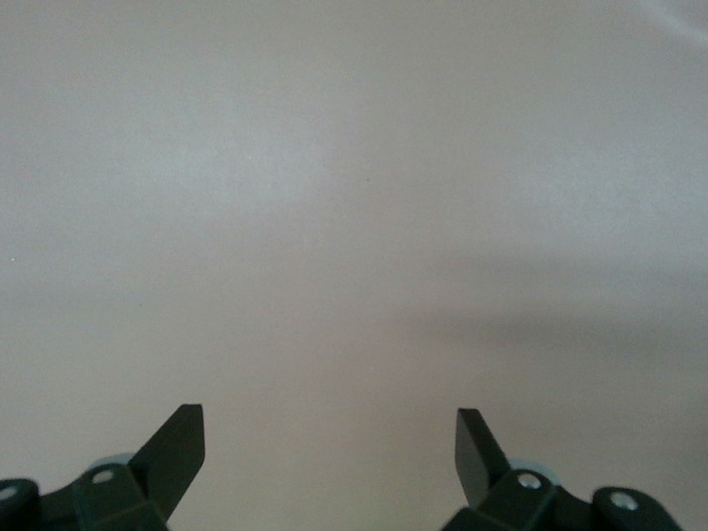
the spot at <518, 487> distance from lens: 10.6 centimeters.
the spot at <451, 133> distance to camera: 58.2 centimeters.
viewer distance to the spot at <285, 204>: 60.2 centimeters.
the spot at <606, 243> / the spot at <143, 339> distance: 68.1 centimeters.
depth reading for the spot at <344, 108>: 58.3 centimeters.
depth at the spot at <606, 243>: 59.4 centimeters.
